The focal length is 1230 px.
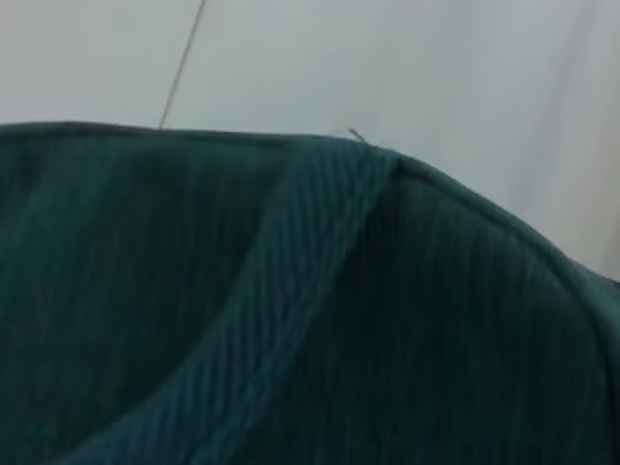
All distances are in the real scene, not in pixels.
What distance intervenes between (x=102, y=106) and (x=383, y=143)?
1.175ft

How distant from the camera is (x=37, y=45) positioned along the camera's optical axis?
57.0cm

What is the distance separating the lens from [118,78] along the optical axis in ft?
2.074

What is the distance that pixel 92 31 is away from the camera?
60.3cm

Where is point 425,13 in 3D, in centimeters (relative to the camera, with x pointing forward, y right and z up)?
(94.3, 8.7, 16.5)

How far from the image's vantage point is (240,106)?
74.6 cm

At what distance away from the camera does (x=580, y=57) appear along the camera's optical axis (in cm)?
133.2

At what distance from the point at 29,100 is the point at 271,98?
226mm

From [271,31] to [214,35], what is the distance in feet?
0.202

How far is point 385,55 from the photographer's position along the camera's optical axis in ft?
2.953

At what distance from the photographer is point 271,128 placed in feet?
2.585

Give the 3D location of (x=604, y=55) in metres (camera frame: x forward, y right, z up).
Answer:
(1.418, 0.331, 0.199)

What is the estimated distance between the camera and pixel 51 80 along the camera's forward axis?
586 mm

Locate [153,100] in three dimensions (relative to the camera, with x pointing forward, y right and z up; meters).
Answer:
(0.665, -0.084, 0.071)

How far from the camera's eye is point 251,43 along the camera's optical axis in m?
0.734
